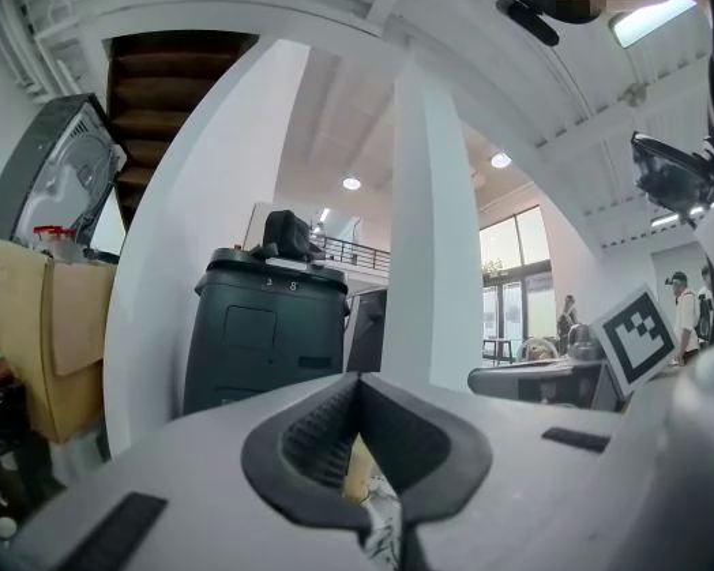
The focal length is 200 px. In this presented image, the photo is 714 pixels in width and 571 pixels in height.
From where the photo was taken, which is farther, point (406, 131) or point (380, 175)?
point (380, 175)

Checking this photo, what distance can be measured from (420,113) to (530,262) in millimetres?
5805

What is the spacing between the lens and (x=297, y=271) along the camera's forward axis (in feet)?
2.07

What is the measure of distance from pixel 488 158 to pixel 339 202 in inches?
170.14

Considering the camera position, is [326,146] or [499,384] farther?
[326,146]

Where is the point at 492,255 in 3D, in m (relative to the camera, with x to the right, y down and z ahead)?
(4.113, -0.885, 5.523)

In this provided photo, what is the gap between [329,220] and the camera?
6233mm

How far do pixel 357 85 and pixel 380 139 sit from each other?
1.43 metres

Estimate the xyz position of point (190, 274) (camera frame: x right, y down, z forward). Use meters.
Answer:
(-0.697, -0.040, 0.724)

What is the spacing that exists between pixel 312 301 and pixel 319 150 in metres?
5.44

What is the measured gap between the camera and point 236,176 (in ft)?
3.35

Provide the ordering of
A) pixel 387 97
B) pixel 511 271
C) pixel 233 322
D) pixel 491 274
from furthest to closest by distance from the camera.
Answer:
pixel 491 274 > pixel 511 271 > pixel 387 97 > pixel 233 322

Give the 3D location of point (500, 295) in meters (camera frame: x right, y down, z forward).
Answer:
(4.119, 0.304, 5.190)

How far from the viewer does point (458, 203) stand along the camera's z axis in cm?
57.5

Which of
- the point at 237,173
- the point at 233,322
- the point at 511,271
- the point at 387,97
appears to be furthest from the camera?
the point at 511,271

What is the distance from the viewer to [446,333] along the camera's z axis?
479mm

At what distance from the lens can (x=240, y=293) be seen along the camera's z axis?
23.32 inches

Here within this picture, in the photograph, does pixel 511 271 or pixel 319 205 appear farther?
pixel 319 205

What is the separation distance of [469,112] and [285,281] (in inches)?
64.20

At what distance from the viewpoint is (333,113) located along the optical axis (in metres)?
3.82

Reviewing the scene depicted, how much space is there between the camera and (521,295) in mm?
4647

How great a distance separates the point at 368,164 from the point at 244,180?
15.622ft

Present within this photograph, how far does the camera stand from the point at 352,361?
107.6 cm
